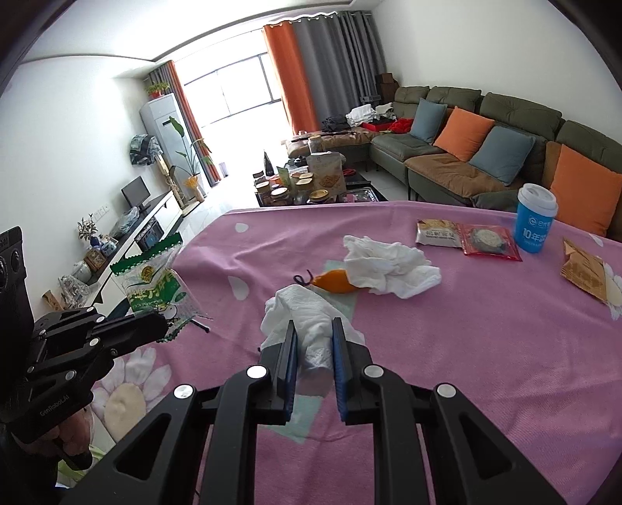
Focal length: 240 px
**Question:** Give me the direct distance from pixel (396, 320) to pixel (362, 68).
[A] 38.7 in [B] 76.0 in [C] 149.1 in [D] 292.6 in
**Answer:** C

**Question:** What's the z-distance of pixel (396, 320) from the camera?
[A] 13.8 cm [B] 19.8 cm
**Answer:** B

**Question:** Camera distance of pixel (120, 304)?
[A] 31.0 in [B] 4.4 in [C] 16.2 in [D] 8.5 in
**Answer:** C

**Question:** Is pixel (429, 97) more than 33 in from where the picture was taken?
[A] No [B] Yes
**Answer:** B

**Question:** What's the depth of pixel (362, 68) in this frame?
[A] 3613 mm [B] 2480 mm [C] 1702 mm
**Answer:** B

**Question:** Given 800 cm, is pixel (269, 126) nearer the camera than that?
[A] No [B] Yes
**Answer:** B

